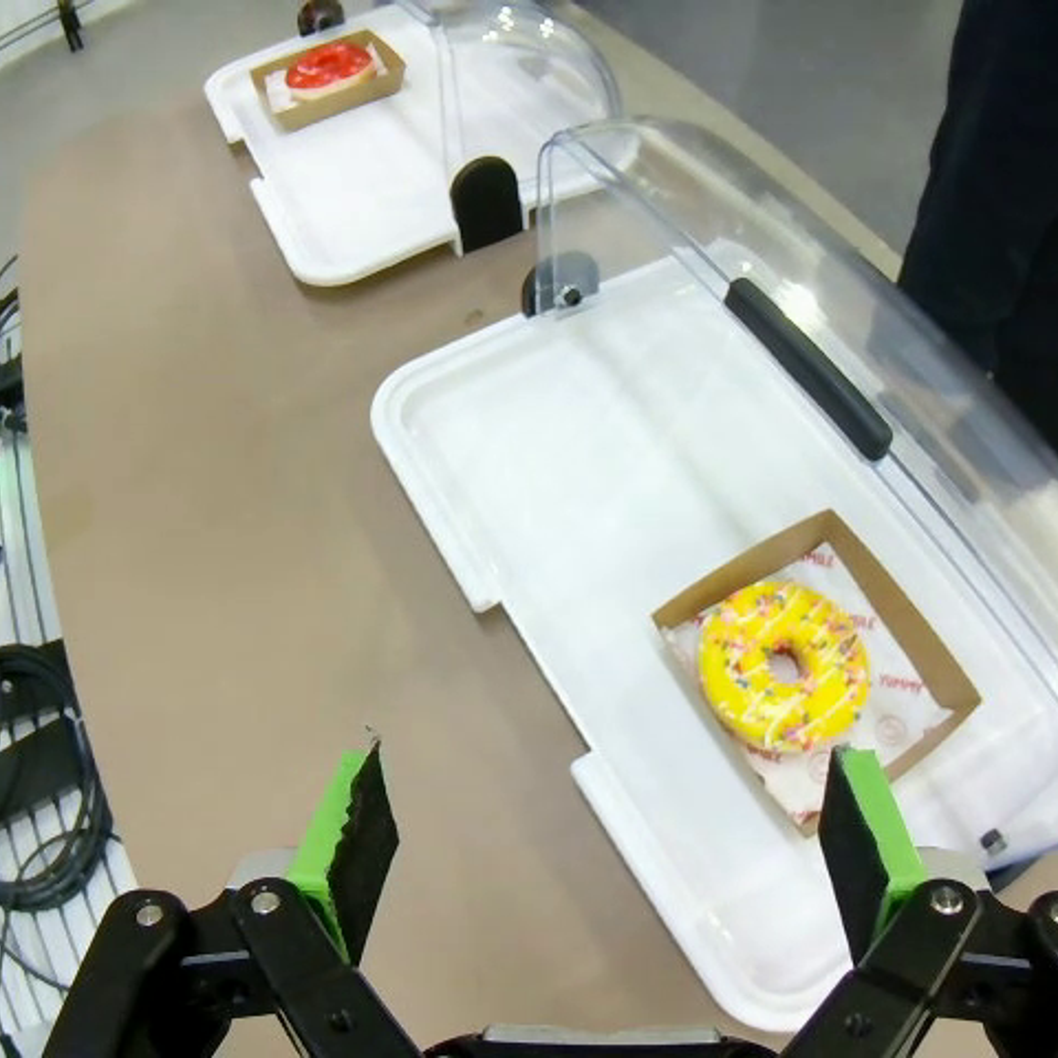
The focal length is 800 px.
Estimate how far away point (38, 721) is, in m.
0.55
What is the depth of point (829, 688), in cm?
39.8
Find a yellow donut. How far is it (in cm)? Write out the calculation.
Location: (768, 618)
Opposite edges: (748, 586), (816, 744)
Apparent size = √((816 - 748)² + (744 - 586)²) = 172 px
Actual size ≈ 9.1 cm
Depth = focal length × actual size / apparent size = 800 × 9.1 / 172 = 42.3 cm
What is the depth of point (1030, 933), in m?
0.08
